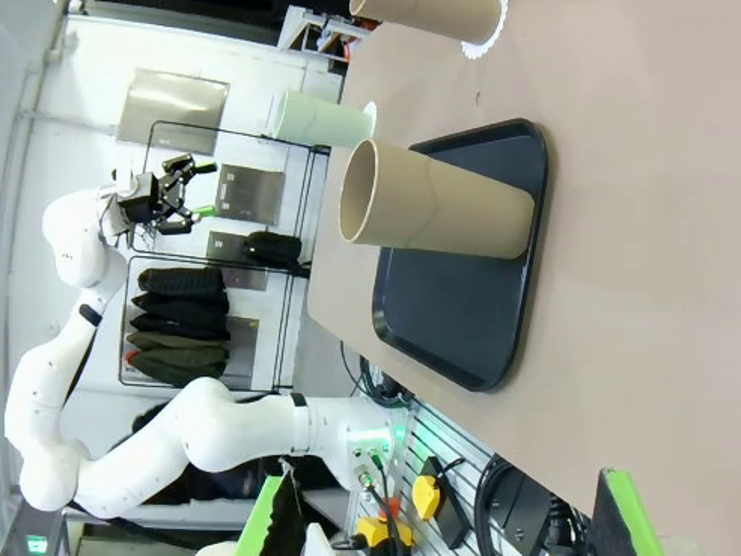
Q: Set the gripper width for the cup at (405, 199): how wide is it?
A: 0.072 meters.
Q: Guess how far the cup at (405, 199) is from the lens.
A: 0.402 meters.
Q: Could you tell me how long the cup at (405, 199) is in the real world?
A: 0.165 meters.
